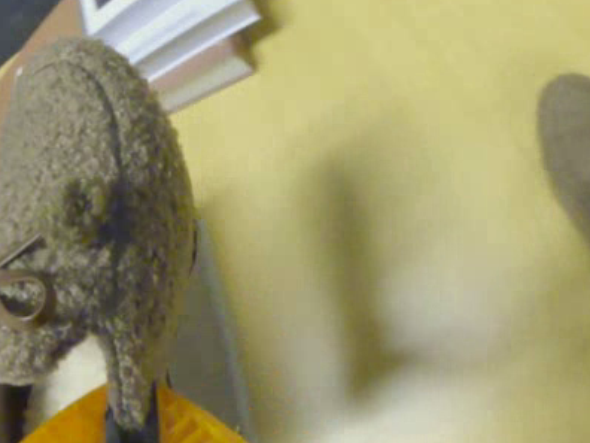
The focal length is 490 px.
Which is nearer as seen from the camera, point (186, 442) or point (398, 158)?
point (186, 442)

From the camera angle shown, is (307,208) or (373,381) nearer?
(373,381)

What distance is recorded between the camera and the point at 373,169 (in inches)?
14.73

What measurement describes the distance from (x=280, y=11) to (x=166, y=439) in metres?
0.464

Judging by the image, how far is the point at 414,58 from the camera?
1.259 ft

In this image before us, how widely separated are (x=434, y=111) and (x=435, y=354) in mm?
202

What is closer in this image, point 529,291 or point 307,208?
point 529,291

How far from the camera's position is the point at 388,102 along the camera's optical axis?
1.259ft

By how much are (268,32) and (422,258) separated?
0.290 m

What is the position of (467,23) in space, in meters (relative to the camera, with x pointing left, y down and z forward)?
(-0.160, -0.185, 0.372)

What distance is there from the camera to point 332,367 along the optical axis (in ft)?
1.125

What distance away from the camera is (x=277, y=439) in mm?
342

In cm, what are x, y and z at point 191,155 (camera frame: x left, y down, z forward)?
(9.6, -7.1, 45.1)

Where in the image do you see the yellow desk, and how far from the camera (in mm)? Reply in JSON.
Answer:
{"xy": [411, 94], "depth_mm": 376}

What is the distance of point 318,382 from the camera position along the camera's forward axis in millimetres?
344

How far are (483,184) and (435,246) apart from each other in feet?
0.201

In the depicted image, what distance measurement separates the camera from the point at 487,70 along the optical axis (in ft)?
1.164

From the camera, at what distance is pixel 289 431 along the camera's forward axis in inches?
13.42
